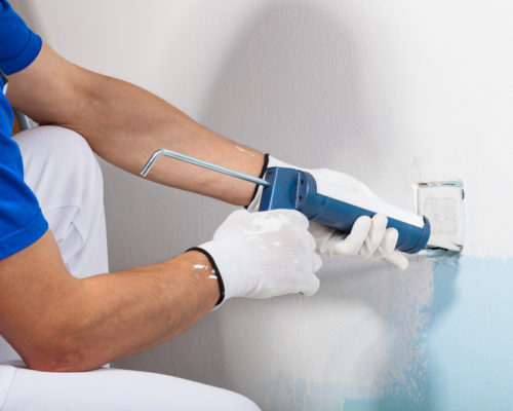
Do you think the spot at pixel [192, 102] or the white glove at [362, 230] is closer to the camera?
The white glove at [362, 230].
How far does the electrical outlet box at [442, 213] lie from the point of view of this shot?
About 124.5 cm.
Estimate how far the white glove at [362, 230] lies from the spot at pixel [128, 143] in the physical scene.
About 42.0 cm.
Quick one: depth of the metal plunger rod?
About 102.1 cm.
